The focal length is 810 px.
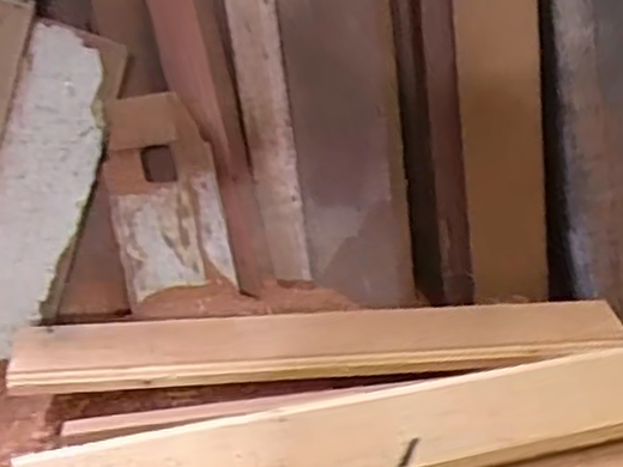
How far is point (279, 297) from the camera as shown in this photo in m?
1.005

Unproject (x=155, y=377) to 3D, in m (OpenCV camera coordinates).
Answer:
(-0.165, 0.153, 0.861)

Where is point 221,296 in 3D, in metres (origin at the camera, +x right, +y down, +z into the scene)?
(-0.109, 0.076, 0.985)

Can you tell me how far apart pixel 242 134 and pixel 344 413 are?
0.405 meters

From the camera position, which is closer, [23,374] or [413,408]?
[413,408]

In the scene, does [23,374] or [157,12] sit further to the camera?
[157,12]

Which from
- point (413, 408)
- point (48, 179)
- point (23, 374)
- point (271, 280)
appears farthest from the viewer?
point (271, 280)

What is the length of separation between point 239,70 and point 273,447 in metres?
0.467

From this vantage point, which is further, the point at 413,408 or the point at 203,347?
the point at 203,347

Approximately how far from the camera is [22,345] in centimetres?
86.6

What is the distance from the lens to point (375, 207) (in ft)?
3.306

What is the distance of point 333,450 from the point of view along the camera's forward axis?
730mm

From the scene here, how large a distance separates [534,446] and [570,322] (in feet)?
0.736

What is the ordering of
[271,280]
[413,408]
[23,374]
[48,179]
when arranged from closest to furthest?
[413,408], [23,374], [48,179], [271,280]

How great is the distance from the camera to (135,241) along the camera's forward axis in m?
0.959

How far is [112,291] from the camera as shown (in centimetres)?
98.8

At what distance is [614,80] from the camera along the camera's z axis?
1.011 metres

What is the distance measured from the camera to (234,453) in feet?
2.334

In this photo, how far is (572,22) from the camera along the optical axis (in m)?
0.978

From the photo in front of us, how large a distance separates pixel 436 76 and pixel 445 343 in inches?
14.65

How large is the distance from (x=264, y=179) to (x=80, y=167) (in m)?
0.227

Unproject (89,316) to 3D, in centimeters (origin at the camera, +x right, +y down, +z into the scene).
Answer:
(-27.1, 10.1, 99.1)

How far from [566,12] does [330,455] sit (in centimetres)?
60.0
